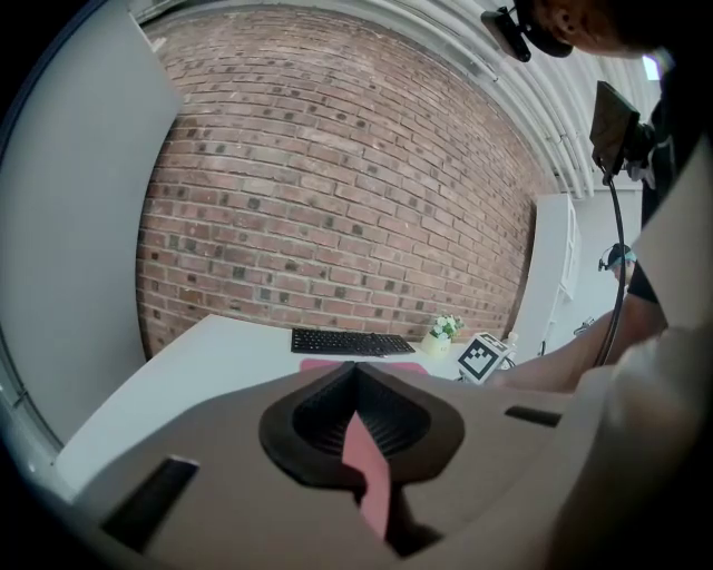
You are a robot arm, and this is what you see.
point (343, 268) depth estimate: 60.3 cm.
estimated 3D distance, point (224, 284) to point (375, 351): 56.5 cm.
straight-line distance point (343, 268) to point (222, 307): 46.2 cm.
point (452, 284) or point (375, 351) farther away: Point (452, 284).
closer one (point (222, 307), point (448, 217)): Point (222, 307).
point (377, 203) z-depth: 58.6 cm.
